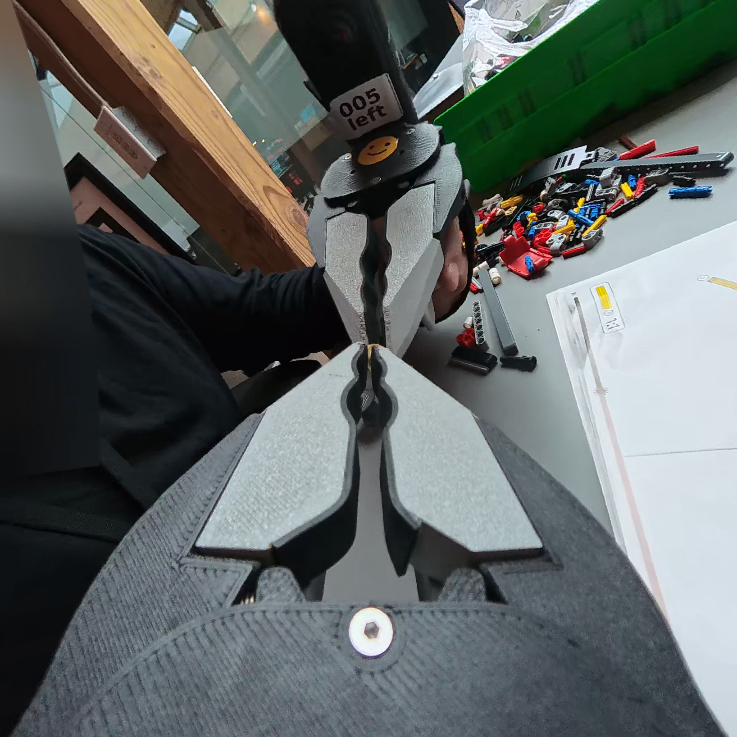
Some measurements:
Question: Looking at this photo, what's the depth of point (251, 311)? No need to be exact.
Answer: ~44 centimetres.

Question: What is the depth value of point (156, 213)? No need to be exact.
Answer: ~291 centimetres.

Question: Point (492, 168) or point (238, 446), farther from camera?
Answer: Point (492, 168).

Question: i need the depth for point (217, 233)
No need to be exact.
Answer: ~95 centimetres.

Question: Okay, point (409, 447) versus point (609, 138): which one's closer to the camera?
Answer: Point (409, 447).

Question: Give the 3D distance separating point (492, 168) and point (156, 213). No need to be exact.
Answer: ~322 centimetres.

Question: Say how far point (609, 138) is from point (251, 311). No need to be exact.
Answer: ~42 centimetres.

